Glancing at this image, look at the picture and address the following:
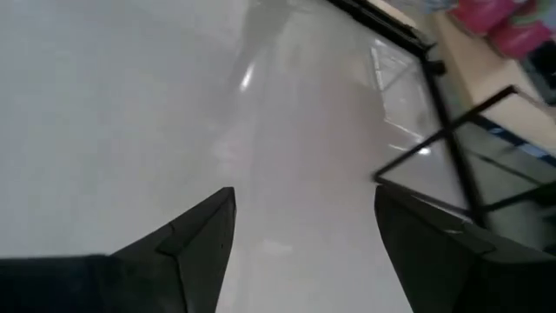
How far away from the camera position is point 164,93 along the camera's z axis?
0.291 m

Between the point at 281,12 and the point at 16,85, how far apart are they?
1.252 ft

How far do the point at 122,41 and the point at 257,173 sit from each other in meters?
0.201

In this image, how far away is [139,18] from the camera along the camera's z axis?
12.87 inches

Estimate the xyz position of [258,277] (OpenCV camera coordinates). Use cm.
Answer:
(-1.6, 10.5, 24.2)

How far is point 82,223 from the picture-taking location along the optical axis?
20.3 cm

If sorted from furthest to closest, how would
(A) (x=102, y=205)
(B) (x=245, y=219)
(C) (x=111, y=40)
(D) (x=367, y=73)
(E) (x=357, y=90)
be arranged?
1. (D) (x=367, y=73)
2. (E) (x=357, y=90)
3. (C) (x=111, y=40)
4. (B) (x=245, y=219)
5. (A) (x=102, y=205)

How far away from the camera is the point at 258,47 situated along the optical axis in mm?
403

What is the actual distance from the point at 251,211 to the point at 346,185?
135 millimetres

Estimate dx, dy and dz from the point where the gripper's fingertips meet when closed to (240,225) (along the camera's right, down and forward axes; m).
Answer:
(-0.044, 0.045, 0.149)

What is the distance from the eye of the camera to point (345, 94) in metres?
0.446

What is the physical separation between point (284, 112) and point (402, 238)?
288mm

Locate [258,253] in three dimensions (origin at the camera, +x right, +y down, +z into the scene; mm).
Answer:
(-17, 87, 253)

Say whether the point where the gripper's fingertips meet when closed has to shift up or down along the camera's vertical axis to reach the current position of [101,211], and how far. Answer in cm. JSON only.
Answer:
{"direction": "down", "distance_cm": 2.4}

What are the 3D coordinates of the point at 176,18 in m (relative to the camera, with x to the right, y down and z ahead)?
(-0.127, -0.173, 0.355)

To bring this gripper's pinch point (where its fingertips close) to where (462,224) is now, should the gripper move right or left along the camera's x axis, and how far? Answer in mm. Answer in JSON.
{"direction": "right", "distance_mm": 39}

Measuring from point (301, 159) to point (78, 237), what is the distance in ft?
0.731

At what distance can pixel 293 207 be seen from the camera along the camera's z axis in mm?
295

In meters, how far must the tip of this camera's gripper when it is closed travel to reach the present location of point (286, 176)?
0.202

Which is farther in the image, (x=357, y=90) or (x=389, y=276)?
(x=357, y=90)

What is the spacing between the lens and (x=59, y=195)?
0.205 meters

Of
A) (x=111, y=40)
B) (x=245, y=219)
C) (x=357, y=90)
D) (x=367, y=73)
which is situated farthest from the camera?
(x=367, y=73)

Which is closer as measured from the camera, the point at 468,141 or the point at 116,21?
the point at 116,21

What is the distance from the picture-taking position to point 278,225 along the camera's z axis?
10.88 inches

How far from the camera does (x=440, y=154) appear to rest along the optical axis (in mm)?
493

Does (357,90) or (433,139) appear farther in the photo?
(357,90)

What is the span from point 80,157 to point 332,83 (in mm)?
348
